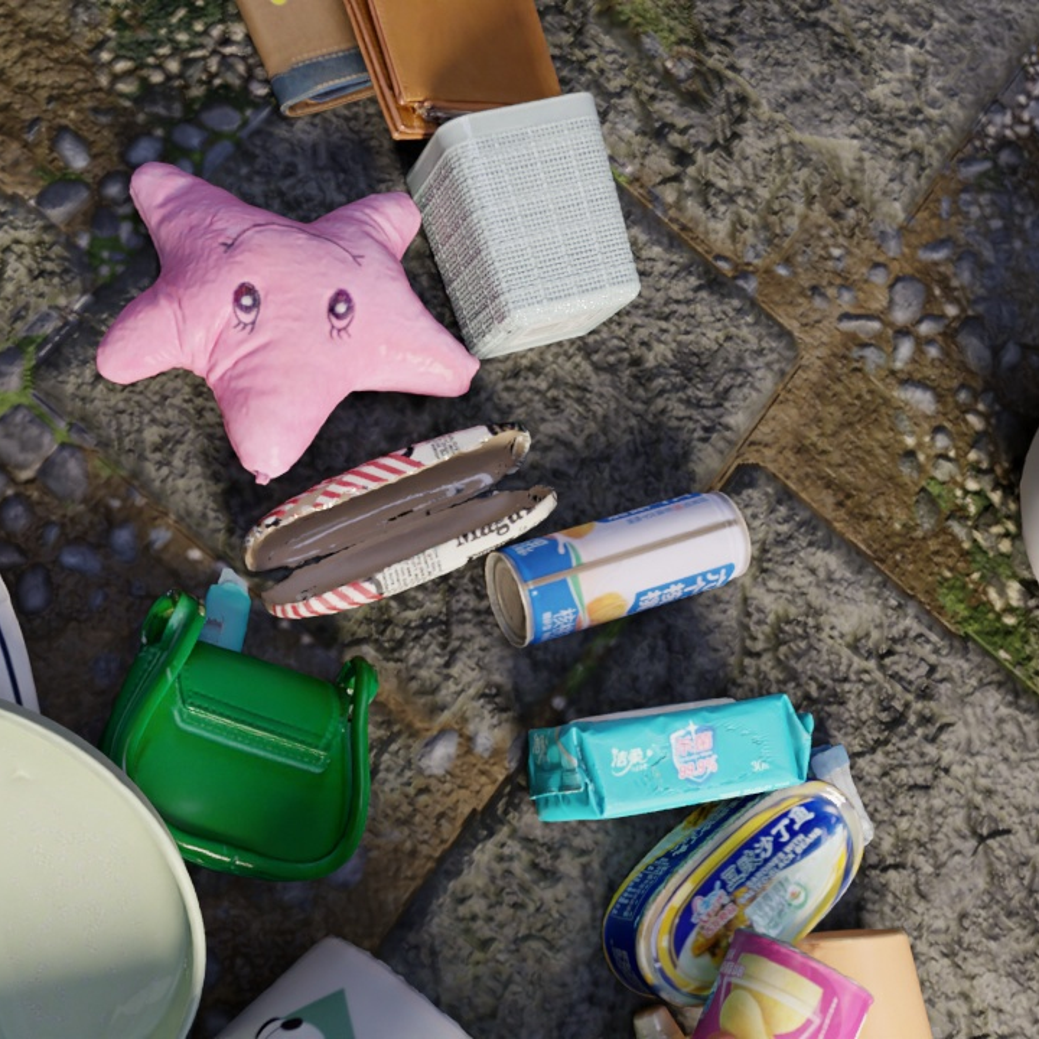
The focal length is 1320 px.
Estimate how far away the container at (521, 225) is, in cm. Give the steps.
Endpoints: (493, 109), (552, 343)
Real span ~ 13.0 cm
Apparent span = sqrt((552 - 493)**2 + (343 - 109)**2) = 241 px
Distance from the camera = focal length * real span / apparent span = 1320 * 13.0 / 241 = 71.2 cm
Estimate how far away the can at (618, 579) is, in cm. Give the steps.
Endpoints: (489, 604), (746, 524)
Real span ~ 14.4 cm
Apparent span = sqrt((746 - 489)**2 + (604 - 524)**2) = 269 px
Distance from the camera = focal length * real span / apparent span = 1320 * 14.4 / 269 = 70.7 cm
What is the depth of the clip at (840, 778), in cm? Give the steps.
Endpoints: (827, 746), (862, 844)
Real span ~ 5.8 cm
Apparent span = sqrt((862 - 827)**2 + (844 - 746)**2) = 104 px
Distance from the camera = focal length * real span / apparent span = 1320 * 5.8 / 104 = 73.6 cm
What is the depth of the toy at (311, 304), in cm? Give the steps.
Endpoints: (95, 362), (478, 362)
Real span ~ 19.6 cm
Apparent span = 478 - 95 = 383 px
Distance from the camera = focal length * real span / apparent span = 1320 * 19.6 / 383 = 67.6 cm
